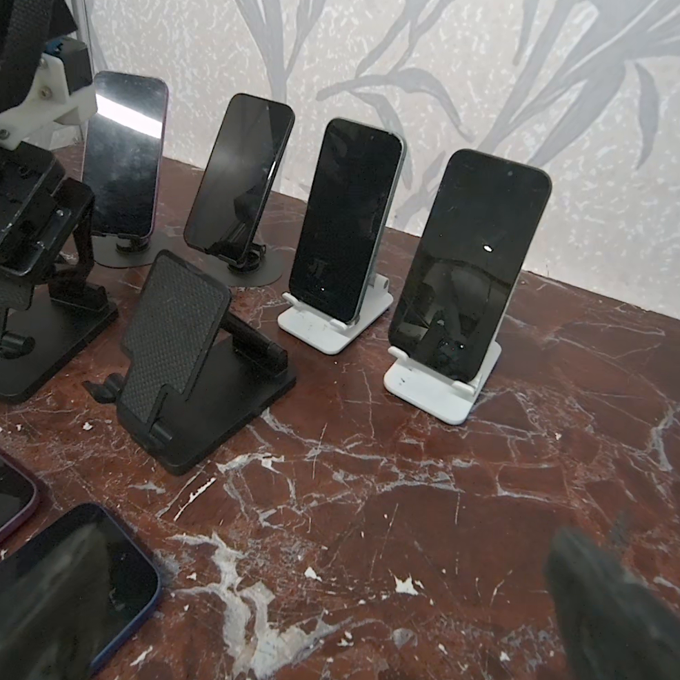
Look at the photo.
Which way should I jog the tool to line it up with the corner stand at (308, 323), left or right? Tell me briefly. Looks like left.
Which one is the hand closer to, the blue-edged phone at (134, 576) or the black phone stand at (221, 378)? Tell me briefly. The blue-edged phone is the nearer one.
Looking down the gripper's axis, how far ahead of the tips is the corner stand at (308, 323)? Tell me briefly. About 29.1 centimetres.
